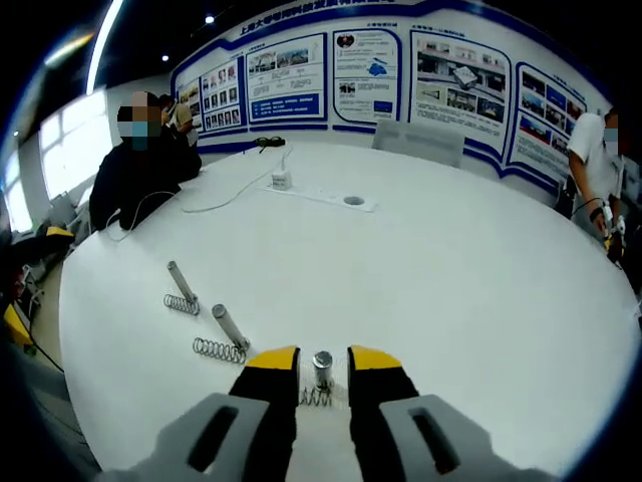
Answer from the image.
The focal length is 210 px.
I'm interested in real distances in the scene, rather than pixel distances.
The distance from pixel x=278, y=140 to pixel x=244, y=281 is 89 centimetres.
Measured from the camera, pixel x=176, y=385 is 13 centimetres away.
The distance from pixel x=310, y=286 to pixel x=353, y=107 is 212 centimetres.
